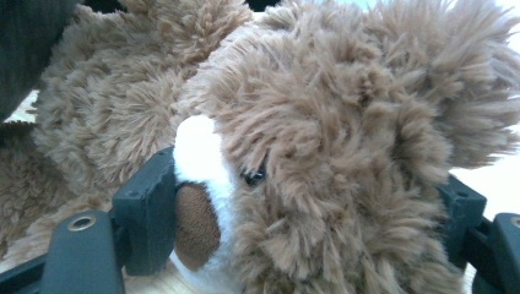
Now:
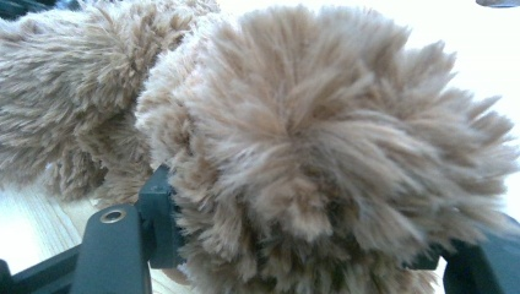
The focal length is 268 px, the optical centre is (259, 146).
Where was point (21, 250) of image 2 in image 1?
out of view
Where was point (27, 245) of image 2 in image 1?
out of view
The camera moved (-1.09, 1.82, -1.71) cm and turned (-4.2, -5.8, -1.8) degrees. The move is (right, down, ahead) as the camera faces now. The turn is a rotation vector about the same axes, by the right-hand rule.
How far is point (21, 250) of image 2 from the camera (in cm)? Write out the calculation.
Same point in image 1: out of view, so can't triangulate
Depth by eye ≈ 19.1 cm
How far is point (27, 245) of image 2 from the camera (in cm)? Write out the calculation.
Same point in image 1: out of view, so can't triangulate
Depth by eye ≈ 19.2 cm
